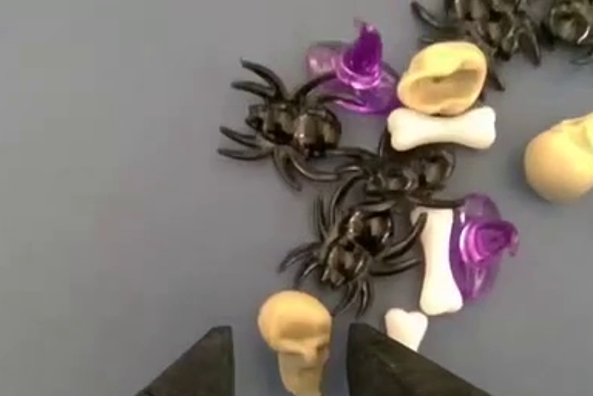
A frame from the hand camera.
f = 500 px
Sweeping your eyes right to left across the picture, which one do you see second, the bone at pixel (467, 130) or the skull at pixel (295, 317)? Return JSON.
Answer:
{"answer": "the skull"}
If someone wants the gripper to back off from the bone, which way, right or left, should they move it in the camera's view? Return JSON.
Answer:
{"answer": "left"}
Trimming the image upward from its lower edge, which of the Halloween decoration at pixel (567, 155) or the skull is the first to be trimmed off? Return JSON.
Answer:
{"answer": "the skull"}
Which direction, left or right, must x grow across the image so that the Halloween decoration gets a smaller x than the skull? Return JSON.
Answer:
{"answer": "left"}
